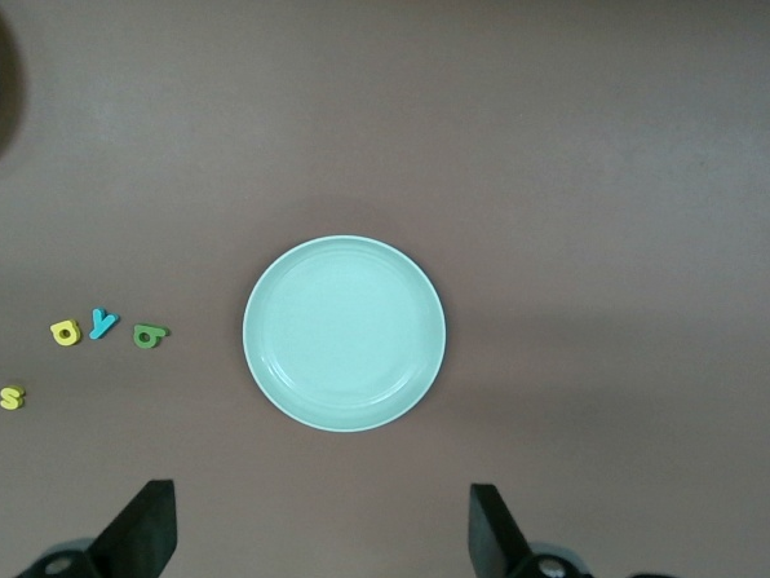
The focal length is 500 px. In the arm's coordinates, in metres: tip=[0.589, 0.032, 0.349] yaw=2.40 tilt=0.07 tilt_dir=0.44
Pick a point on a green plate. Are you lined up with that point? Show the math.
Green plate: pixel (345, 332)
Spot straight below the gripper: (354, 309)
Error right in the image ~ -0.010 m
Error up in the image ~ -0.024 m
Image right, in the arm's axes = (cos(yaw), sin(yaw)) = (cos(2.40), sin(2.40)) = (-0.737, 0.675)
Image up, in the arm's axes = (-sin(yaw), cos(yaw)) = (-0.675, -0.737)
Move = error right * image right + error up * image up = -0.010 * (-0.737, 0.675) + (-0.024) * (-0.675, -0.737) = (0.024, 0.011) m
Target = tip + move = (0.589, 0.032) + (0.024, 0.011) = (0.613, 0.043) m
Distance to move = sqrt(0.024**2 + 0.011**2) = 0.026 m
Lined up (within 0.02 m)? 0.026 >= 0.02, so no
